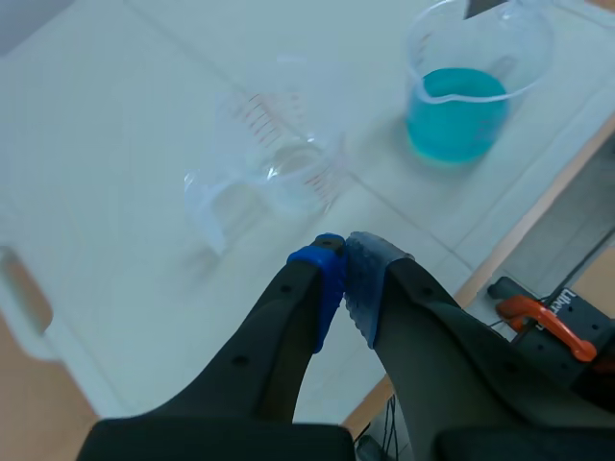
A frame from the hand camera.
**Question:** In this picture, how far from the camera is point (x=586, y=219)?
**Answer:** 43.9 inches

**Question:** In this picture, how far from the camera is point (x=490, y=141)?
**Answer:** 11.4 inches

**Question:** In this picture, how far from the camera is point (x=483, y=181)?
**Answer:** 11.8 inches

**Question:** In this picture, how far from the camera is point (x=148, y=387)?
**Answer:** 11.3 inches

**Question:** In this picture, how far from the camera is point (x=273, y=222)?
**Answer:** 12.5 inches

